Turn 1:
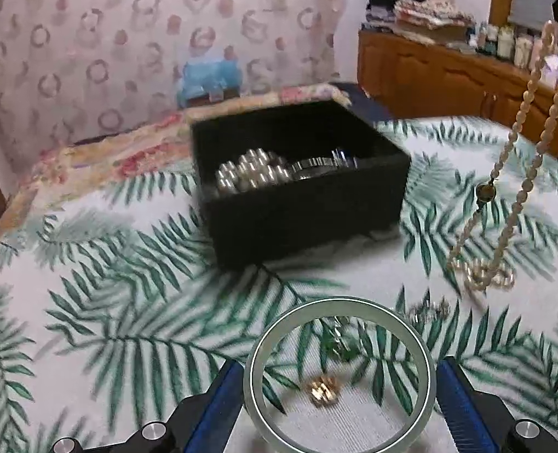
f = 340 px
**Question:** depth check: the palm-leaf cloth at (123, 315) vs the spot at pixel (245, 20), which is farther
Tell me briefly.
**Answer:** the spot at pixel (245, 20)

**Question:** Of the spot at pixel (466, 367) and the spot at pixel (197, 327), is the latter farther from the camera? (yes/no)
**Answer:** Yes

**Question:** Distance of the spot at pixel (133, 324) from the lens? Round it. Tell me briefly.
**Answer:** It's roughly 18 cm from the lens.

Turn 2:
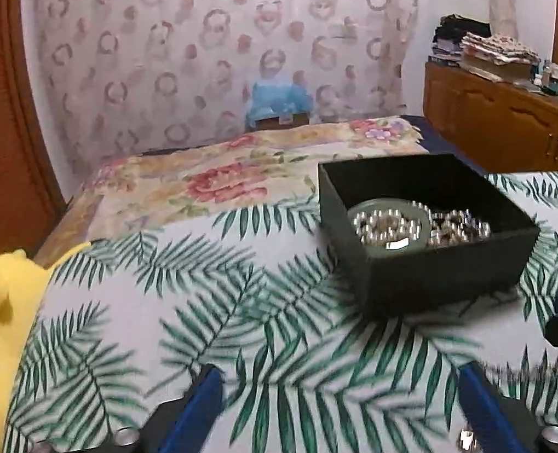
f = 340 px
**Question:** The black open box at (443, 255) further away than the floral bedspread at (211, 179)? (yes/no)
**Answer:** No

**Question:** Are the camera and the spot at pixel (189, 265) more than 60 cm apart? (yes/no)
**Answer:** No

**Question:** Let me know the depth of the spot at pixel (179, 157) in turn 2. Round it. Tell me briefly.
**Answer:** Somewhere near 132 cm.

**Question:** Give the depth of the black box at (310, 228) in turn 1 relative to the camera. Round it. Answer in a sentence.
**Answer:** The black box at (310, 228) in turn 1 sits about 21 cm away.

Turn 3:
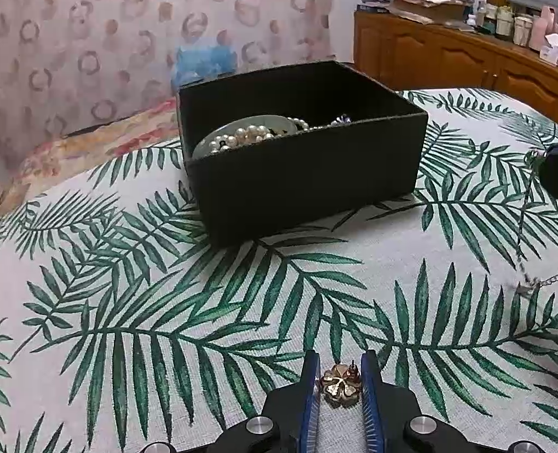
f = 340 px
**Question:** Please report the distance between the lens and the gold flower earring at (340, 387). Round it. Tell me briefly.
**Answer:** Looks like 12 cm.

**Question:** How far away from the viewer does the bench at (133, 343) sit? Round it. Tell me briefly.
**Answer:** About 14 cm from the camera.

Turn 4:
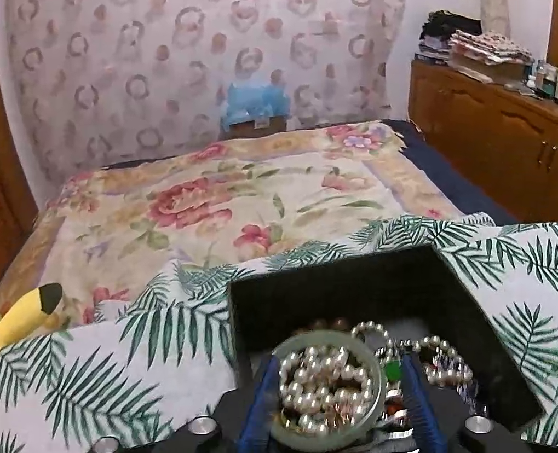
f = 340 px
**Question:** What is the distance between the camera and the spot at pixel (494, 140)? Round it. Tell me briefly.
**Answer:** Around 131 cm.

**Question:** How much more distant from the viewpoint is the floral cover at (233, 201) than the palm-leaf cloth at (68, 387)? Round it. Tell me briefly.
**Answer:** Approximately 77 cm.

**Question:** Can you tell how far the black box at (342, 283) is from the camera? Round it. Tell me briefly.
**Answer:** That's 20 cm.

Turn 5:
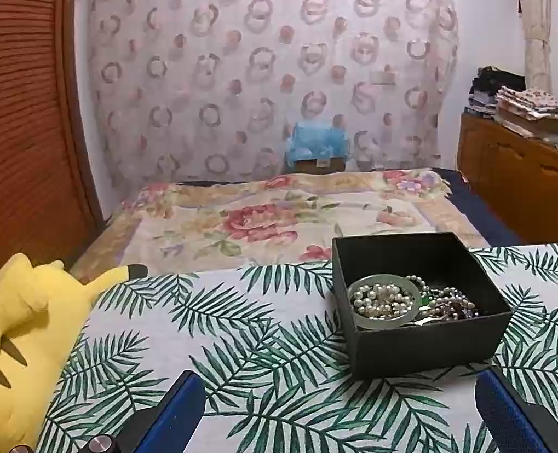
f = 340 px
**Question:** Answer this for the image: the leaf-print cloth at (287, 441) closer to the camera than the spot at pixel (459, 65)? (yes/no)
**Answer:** Yes

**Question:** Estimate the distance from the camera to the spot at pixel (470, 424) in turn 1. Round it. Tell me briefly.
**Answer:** Estimated at 7 cm.

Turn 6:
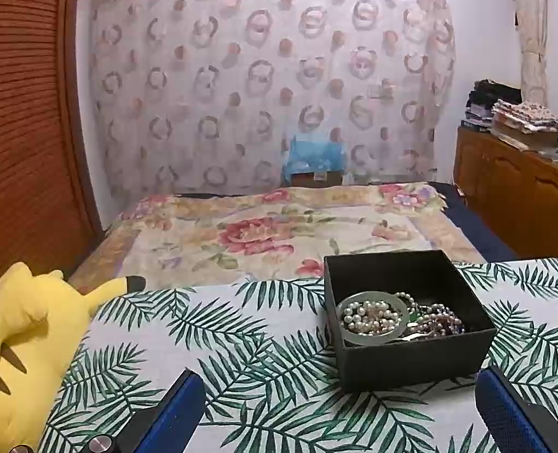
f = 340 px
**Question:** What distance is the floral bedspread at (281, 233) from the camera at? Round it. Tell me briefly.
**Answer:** I'd estimate 117 cm.

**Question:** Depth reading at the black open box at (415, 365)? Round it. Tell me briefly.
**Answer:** Maybe 23 cm.

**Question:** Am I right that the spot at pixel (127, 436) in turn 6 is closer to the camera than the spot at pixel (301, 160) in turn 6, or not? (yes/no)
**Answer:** Yes

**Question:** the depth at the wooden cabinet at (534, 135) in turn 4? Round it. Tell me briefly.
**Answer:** About 107 cm.

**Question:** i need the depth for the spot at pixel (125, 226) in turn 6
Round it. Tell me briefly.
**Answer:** About 125 cm.

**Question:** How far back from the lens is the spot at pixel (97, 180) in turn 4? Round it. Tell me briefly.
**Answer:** Looks like 116 cm.

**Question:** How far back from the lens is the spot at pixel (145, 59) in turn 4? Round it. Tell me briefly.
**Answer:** 160 cm or so.

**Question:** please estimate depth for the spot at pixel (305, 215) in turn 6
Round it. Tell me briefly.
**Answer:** Roughly 128 cm.

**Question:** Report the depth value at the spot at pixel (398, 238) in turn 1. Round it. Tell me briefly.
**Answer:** Roughly 22 cm from the viewpoint.

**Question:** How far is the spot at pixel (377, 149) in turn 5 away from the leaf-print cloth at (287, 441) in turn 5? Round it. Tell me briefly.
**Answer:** The distance is about 209 cm.

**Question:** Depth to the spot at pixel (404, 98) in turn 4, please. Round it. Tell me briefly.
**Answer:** It's about 200 cm away.

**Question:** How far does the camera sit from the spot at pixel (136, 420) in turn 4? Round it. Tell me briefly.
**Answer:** 18 cm or so.

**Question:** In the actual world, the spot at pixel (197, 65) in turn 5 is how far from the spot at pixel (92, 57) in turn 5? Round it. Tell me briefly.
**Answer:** My estimate is 76 cm.

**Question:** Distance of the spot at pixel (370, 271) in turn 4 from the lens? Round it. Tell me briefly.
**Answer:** 20 cm, roughly.

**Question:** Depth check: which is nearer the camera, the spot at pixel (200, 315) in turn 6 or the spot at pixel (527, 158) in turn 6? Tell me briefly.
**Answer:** The spot at pixel (200, 315) in turn 6, it seems.

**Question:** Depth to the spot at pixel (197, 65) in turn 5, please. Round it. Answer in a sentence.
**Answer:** The camera is 185 cm from the spot at pixel (197, 65) in turn 5.

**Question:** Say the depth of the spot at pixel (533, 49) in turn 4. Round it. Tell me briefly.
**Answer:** The depth is 127 cm.

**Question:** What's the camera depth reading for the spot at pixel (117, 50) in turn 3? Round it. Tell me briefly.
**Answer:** Close to 158 cm.

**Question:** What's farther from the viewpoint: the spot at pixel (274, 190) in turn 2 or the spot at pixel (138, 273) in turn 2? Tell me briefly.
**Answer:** Probably the spot at pixel (274, 190) in turn 2.

